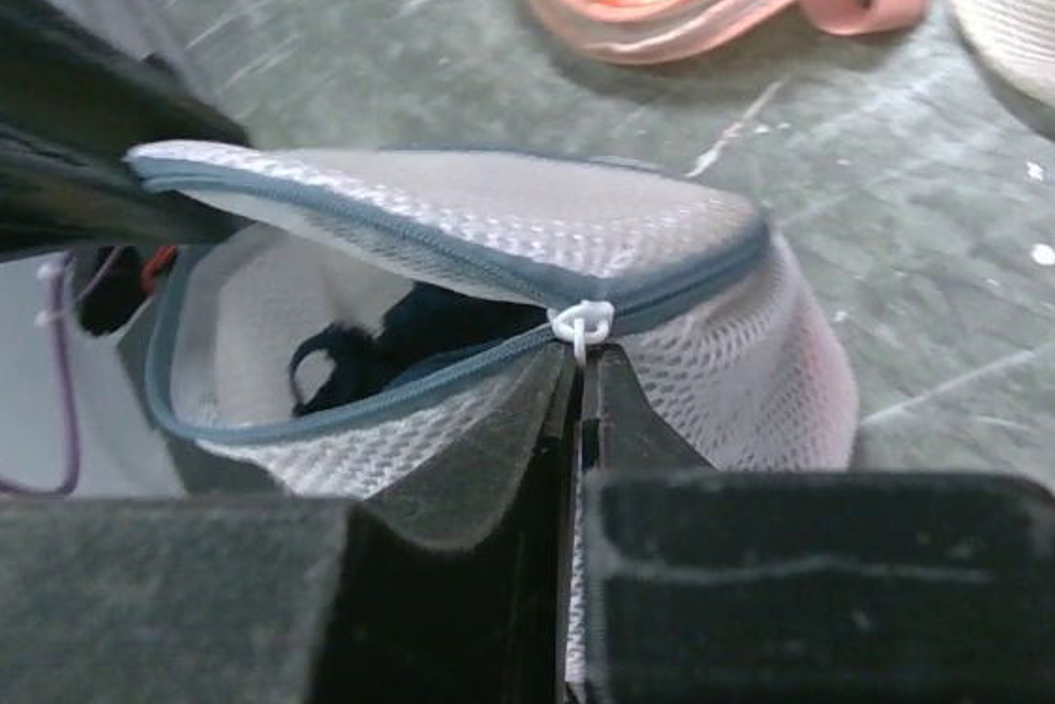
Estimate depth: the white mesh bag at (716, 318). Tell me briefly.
The camera is 16.1 cm from the white mesh bag at (716, 318).
